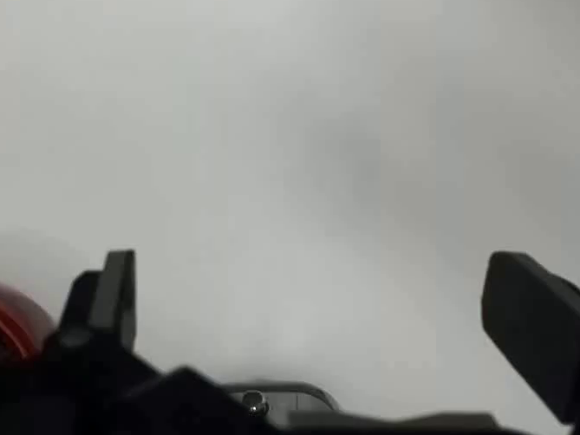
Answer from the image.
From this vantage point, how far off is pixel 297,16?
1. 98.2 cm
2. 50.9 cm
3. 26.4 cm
2.
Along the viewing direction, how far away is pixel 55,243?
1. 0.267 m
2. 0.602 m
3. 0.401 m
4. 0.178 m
2.
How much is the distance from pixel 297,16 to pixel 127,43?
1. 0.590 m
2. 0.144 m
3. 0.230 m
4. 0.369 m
2.
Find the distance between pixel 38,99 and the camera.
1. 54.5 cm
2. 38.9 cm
1.
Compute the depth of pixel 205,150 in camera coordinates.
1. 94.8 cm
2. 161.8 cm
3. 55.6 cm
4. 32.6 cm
3.
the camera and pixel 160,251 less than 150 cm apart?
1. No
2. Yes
2.
